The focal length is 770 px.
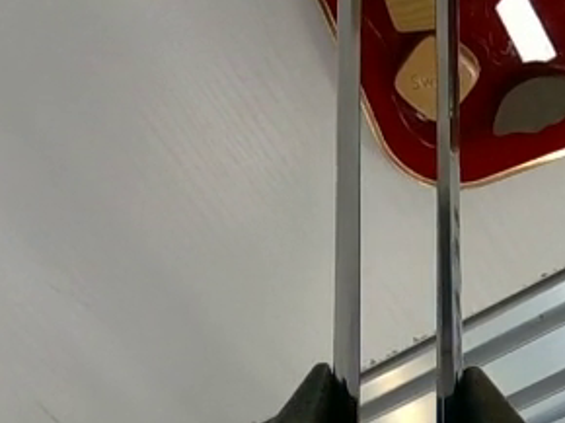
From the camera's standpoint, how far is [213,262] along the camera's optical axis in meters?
0.32

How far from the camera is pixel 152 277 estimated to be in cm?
32.4

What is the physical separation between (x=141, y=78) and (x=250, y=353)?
0.395 ft

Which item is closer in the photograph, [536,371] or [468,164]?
[468,164]

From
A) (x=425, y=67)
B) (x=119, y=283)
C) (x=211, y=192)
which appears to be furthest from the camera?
(x=119, y=283)

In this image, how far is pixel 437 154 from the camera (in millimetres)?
271

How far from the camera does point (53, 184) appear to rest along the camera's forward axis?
314 mm

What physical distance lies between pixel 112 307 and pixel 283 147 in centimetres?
10.3

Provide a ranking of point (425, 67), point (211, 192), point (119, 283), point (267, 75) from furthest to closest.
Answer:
point (119, 283) > point (211, 192) > point (267, 75) > point (425, 67)

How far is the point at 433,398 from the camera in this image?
0.33 metres

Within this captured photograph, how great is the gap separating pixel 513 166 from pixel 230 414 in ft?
0.56

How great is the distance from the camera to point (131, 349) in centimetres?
34.0

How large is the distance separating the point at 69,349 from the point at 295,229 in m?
0.12

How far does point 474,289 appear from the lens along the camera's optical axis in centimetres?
30.4

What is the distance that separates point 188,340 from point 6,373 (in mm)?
84

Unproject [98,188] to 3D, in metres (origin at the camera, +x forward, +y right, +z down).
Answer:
(0.312, -0.069, -0.008)

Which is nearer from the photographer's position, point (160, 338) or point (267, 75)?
point (267, 75)

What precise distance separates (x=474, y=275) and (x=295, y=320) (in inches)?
3.04

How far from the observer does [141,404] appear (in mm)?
351

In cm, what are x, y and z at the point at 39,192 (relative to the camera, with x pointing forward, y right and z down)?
(31.7, -9.2, -0.6)

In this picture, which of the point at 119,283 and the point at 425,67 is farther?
the point at 119,283

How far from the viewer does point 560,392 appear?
1.037 ft

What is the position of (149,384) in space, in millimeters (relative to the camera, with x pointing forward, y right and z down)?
(346, -58, 77)
